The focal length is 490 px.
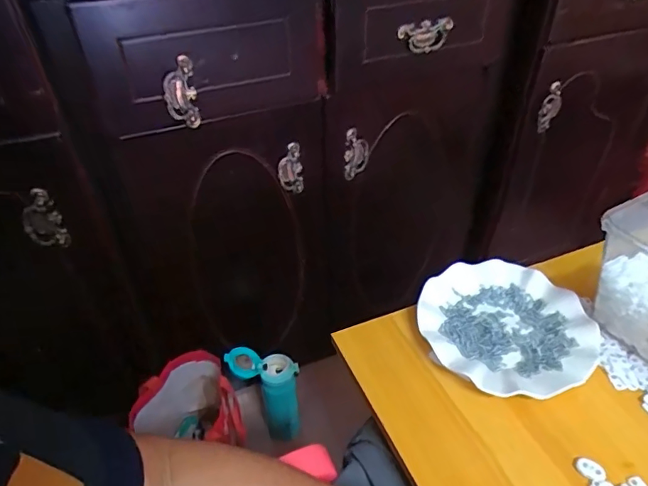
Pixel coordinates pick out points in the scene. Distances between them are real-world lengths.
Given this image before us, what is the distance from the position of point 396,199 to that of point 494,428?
0.476m

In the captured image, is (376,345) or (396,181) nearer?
(376,345)

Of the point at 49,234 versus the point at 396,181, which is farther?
the point at 396,181

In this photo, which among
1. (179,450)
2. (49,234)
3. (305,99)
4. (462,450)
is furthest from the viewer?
(305,99)

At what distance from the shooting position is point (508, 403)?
476mm

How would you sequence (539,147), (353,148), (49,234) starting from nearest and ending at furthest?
(49,234)
(353,148)
(539,147)

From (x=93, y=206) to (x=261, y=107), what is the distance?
10.20 inches

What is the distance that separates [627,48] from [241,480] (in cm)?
92.8

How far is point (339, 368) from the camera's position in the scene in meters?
1.089

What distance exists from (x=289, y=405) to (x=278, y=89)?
0.522 m

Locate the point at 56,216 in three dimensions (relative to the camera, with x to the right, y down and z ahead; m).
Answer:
(-0.323, -0.032, 0.590)

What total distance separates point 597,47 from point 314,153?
0.498 m

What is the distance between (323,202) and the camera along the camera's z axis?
32.07 inches

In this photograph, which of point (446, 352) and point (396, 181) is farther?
point (396, 181)

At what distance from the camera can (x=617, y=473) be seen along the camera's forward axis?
1.390 feet

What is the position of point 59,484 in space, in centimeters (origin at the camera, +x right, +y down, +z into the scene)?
(-12.5, 11.5, 23.1)

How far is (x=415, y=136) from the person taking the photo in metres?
0.807

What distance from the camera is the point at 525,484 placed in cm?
42.4

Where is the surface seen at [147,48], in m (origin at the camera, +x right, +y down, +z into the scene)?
(-0.199, -0.219, 0.551)

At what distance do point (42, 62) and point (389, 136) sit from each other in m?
0.494

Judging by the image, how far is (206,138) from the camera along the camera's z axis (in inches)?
25.61

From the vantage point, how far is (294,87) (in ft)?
2.215

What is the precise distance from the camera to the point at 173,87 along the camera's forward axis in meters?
0.580
